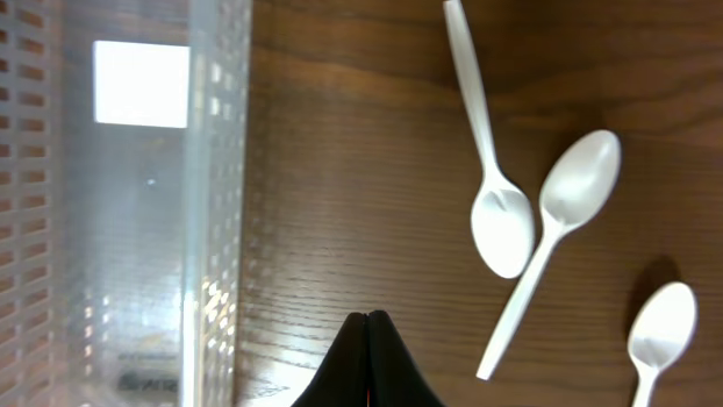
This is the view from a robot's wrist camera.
From the camera, how far is point x=313, y=141 in centimetres?
22.1 cm.

How far off is point x=324, y=63 from whoever took this picture in centimetres?
21.6 cm.

How far from the camera would you say point x=644, y=325 is in centimetres?
23.2 cm.

Using depth, how far is point x=262, y=259 from point x=313, y=141 in centimetres?
7.8 cm.

In the actual world, point x=678, y=272 is how far from point x=324, y=63 in centimetres?
25.8 cm.

Calculate the distance from point x=562, y=86 to point x=644, y=325. [centimetres]
15.6 cm.

Under 15 cm from the camera, point x=562, y=86? Yes or no?
No.

Are the camera and point x=262, y=259 separated by more than 50 cm? Yes or no?
No.

